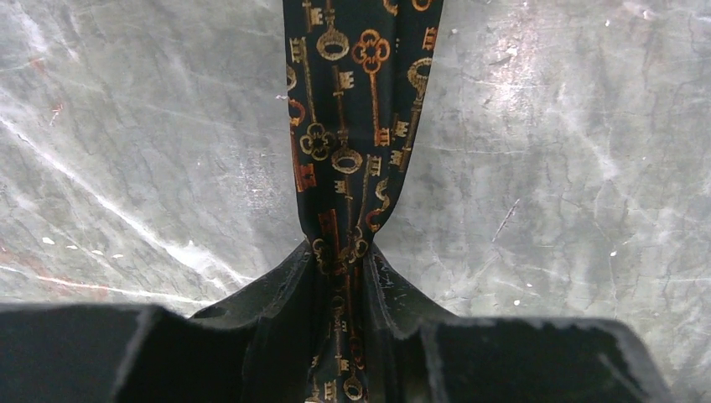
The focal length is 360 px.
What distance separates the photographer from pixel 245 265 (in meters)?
0.16

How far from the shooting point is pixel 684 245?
0.15 metres

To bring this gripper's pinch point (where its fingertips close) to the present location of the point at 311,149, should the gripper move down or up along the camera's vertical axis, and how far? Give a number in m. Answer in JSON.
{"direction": "up", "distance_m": 0.034}

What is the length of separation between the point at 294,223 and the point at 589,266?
5.02 inches

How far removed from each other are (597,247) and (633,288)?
0.106 feet

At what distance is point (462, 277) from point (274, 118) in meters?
0.10

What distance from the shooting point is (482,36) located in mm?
111

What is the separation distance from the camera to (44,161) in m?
0.14

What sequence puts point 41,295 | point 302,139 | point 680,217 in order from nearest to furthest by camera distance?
point 302,139 < point 680,217 < point 41,295

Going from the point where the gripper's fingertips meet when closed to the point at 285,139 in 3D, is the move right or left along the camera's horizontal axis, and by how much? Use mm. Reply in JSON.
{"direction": "left", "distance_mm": 19}

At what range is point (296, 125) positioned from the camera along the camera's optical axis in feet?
0.37

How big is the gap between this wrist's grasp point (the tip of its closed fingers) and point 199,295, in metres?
0.07

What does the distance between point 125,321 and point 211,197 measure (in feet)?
0.38

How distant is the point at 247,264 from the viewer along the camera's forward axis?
0.16 meters

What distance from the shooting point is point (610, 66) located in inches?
4.51

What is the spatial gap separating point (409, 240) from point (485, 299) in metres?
0.05

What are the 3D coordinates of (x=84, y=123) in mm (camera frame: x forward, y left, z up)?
(129, 97, 29)

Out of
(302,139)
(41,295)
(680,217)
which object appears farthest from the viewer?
(41,295)

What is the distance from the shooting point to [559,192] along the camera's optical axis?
137mm

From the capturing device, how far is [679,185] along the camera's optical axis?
135 millimetres

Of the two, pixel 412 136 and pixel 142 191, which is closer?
pixel 412 136

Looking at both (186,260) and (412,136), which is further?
(186,260)

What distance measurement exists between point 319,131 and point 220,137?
42 millimetres

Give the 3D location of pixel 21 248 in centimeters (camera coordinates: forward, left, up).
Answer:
(15.8, 14.7, -2.0)

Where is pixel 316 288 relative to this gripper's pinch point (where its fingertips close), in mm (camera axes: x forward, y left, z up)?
(-23, 7, -12)

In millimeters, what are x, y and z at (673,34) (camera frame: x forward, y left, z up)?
(110, -98, 52)

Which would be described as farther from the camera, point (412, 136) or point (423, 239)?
point (423, 239)
